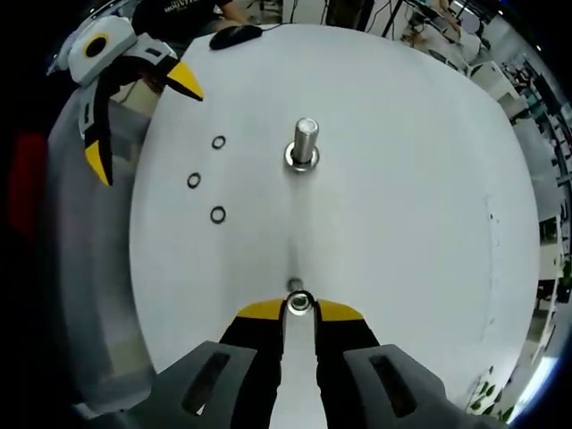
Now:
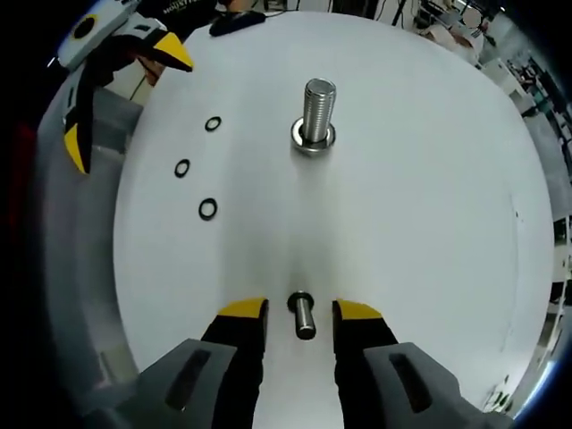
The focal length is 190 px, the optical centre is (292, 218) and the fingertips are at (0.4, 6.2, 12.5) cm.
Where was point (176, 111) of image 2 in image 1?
[183, 127]
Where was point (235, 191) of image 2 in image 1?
[239, 202]
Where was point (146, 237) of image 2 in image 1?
[161, 239]
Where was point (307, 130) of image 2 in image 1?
[296, 153]
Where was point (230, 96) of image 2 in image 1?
[231, 116]
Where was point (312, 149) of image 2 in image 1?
[300, 169]
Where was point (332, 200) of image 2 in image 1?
[317, 209]
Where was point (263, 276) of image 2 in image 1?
[263, 279]
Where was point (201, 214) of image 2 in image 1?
[212, 218]
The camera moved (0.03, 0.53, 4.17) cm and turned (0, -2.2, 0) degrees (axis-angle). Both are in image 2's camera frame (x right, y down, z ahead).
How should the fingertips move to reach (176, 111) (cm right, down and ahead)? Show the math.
In image 1: (183, 127)
Lens distortion: too large to triangulate
Depth ≈ 17.1 cm
Right of the camera ≈ -14.0 cm
Down from the camera ≈ -13.1 cm
From the fingertips = (right, down, depth) - fingertips = (-14.0, -13.1, 17.1) - (0.4, 6.2, 12.5) = (-14.4, -19.3, 4.6) cm
Is that point where the fingertips would close? no
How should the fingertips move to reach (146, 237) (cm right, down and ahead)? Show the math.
In image 1: (161, 239)
Lens distortion: too large to triangulate
Depth ≈ 14.7 cm
Right of the camera ≈ -14.5 cm
Down from the camera ≈ 1.8 cm
From the fingertips = (right, down, depth) - fingertips = (-14.5, 1.8, 14.7) - (0.4, 6.2, 12.5) = (-14.9, -4.4, 2.2) cm
Is that point where the fingertips would close? no
